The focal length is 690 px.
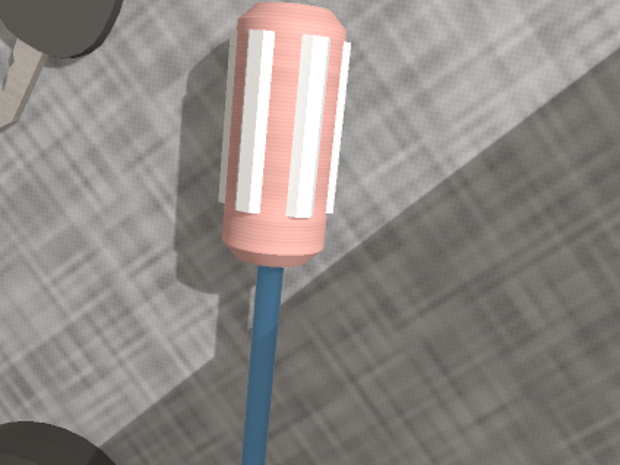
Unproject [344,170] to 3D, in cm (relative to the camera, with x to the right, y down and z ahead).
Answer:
(0.7, -1.2, 13.8)

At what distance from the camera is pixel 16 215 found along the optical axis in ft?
0.492

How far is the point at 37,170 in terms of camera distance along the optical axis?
14.7cm

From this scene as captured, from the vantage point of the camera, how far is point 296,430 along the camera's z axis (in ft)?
0.490

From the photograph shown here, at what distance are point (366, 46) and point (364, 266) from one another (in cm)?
4.3

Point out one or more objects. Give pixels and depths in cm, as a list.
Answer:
- screwdriver (278,182): 12.0 cm
- key (51,2): 13.7 cm

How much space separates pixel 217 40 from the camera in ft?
0.449

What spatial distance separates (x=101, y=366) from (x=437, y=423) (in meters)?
0.074

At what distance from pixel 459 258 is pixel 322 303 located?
29mm

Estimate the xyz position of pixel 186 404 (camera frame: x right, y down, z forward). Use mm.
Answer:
(-27, 38, 152)

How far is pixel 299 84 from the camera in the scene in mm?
117

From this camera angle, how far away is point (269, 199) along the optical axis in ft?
0.395

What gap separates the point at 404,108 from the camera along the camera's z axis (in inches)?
5.27

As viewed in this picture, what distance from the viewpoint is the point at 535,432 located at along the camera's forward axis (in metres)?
0.141
